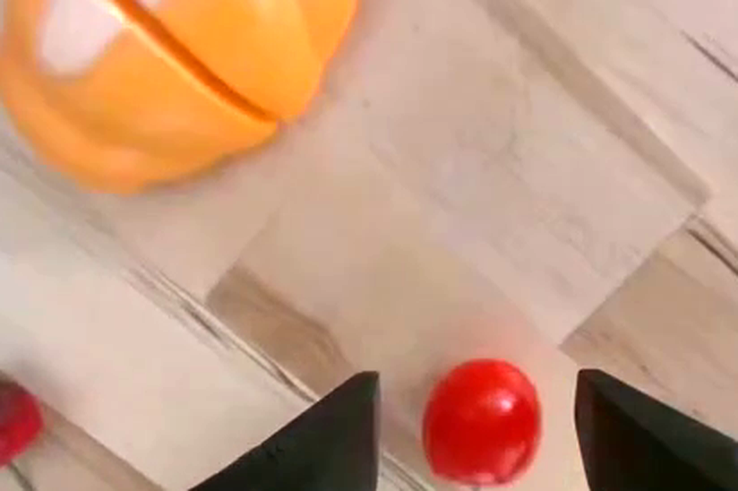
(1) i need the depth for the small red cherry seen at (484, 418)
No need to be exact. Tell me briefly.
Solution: In camera coordinates, the small red cherry seen at (484, 418) has a depth of 11cm.
